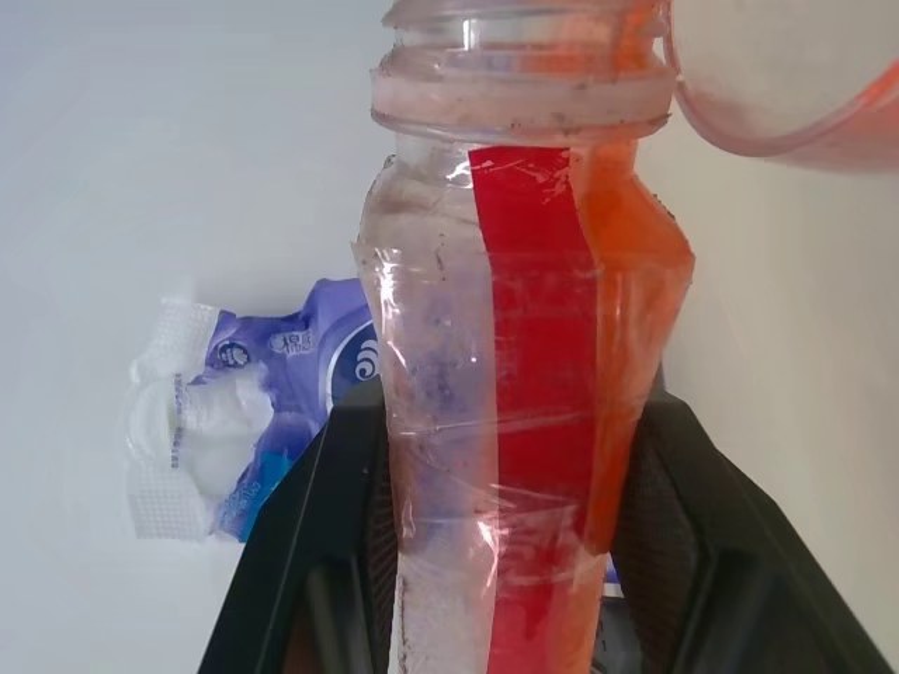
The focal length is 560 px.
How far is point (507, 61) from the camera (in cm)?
6.1
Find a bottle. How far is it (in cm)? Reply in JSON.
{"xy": [526, 270], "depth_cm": 6.1}
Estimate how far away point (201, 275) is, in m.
0.562
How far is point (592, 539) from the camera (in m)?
0.075
